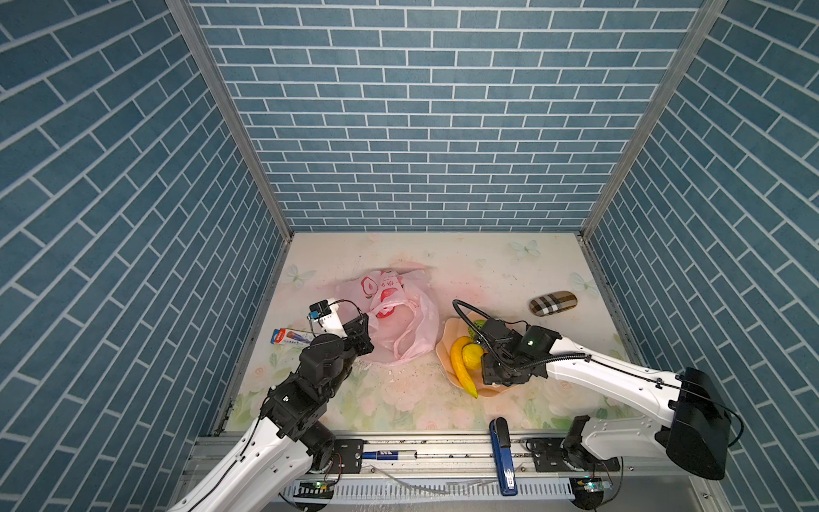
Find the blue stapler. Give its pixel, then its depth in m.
(499, 426), 0.764 m
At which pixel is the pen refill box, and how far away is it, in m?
(278, 335), 0.941 m
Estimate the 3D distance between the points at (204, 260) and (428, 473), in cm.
75.7
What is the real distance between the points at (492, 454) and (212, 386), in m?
0.74
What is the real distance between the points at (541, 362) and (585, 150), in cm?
76.5
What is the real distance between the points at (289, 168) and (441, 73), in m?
0.57
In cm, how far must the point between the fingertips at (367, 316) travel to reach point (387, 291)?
15.9
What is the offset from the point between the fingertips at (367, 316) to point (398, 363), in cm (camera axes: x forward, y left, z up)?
8.0, -6.6, -13.8
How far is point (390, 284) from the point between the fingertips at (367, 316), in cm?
18.6
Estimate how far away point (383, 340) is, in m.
0.94
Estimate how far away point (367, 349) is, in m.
0.65
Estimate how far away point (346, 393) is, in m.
0.85
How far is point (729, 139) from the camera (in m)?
0.69
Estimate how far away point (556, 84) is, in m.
0.85
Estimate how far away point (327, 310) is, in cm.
64.2
